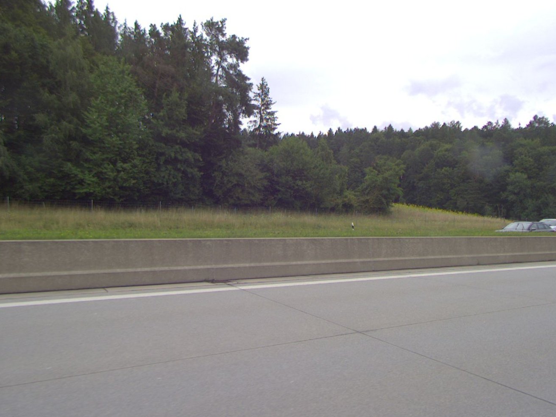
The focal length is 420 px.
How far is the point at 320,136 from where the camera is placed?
52.0 metres

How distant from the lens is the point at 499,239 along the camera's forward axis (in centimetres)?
1603

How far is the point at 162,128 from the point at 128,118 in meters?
3.87

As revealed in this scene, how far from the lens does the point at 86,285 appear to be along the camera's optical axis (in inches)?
333

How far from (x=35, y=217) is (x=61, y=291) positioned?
8.95 meters

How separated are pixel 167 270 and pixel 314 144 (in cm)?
4397

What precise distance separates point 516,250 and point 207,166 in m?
35.1

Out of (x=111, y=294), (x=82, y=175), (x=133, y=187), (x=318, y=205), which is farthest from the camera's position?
(x=318, y=205)

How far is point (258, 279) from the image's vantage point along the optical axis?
31.1 ft

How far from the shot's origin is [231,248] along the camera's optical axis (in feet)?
33.7

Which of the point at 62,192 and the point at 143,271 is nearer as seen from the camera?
the point at 143,271

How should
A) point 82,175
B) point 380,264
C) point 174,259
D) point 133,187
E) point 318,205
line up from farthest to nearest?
point 318,205 → point 133,187 → point 82,175 → point 380,264 → point 174,259

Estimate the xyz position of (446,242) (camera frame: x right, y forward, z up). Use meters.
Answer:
(5.76, 14.50, -1.13)

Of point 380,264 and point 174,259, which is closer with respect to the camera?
point 174,259

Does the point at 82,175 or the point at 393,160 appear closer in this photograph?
the point at 82,175

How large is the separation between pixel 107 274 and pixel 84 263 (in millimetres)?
517

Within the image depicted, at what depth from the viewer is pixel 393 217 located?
54.6 metres

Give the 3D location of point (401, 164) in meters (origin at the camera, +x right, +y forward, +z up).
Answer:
(16.54, 56.80, 5.67)

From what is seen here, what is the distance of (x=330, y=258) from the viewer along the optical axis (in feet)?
38.7

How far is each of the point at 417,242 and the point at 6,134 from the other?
34.6 meters

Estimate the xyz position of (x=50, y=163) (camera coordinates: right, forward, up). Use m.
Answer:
(-19.41, 35.35, 3.70)

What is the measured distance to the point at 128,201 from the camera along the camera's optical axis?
39909 mm

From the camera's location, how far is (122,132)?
1444 inches
